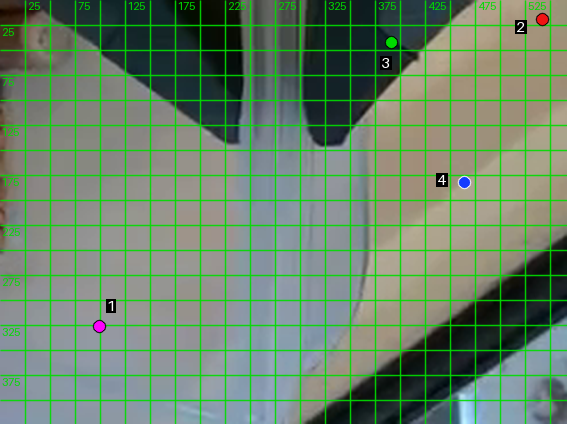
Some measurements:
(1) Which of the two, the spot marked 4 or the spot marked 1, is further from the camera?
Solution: spot marked 4
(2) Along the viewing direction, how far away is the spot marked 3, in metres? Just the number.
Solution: 0.074
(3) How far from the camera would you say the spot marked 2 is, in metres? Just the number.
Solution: 0.245
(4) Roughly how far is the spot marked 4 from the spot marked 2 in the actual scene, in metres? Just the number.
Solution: 0.066
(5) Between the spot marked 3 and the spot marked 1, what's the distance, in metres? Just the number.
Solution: 0.145
